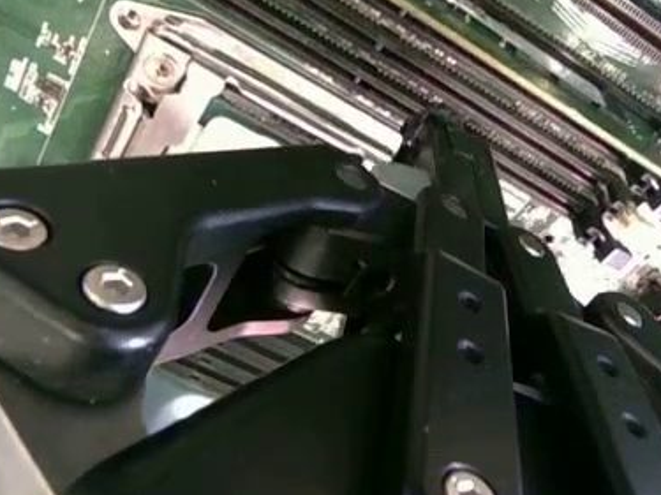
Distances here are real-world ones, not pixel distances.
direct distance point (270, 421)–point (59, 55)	6 inches
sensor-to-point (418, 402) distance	3 inches
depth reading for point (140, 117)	7 inches
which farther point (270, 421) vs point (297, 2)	point (297, 2)
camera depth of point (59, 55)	7 inches
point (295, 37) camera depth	6 inches
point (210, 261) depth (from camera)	4 inches
